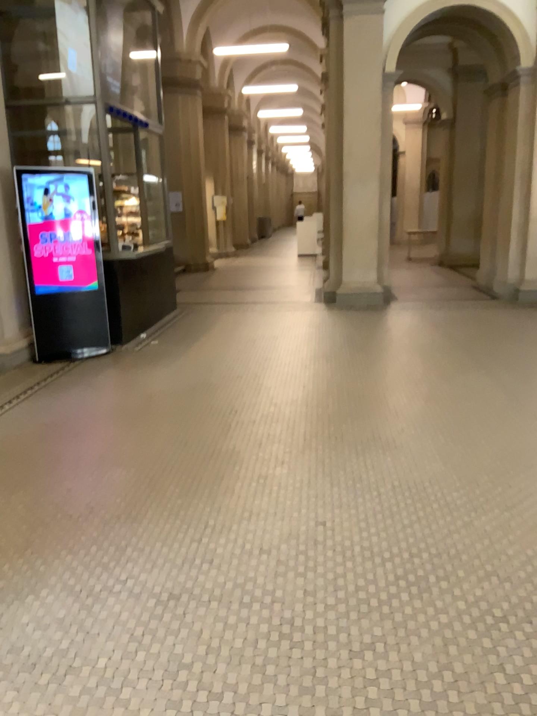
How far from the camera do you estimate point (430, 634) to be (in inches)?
79.7

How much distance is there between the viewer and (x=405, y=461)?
3.39 m

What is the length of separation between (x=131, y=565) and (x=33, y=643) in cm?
50

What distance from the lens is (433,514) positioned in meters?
2.81

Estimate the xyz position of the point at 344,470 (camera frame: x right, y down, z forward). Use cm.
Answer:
(41, 63, 331)

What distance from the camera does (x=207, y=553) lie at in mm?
2535

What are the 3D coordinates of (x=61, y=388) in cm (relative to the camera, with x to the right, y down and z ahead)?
(-172, 27, 498)

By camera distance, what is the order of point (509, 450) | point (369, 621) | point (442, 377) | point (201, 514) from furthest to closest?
point (442, 377)
point (509, 450)
point (201, 514)
point (369, 621)

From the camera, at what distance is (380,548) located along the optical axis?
2.54 m

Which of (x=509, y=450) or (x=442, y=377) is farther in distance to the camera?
(x=442, y=377)

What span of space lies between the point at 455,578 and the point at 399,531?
1.26 feet

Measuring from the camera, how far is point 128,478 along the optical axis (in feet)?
10.7

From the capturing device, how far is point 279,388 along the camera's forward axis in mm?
4742

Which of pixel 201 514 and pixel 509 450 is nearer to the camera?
pixel 201 514

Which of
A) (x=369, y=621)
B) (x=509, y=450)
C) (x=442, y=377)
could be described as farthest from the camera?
(x=442, y=377)

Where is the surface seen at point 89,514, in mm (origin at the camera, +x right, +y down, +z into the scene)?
(-864, 761, 2885)

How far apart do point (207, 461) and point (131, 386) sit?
1720mm

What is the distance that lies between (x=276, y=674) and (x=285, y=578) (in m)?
0.49

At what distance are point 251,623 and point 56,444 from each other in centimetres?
212

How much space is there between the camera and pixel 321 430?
388cm

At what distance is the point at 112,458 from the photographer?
3523mm

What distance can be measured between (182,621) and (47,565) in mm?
717
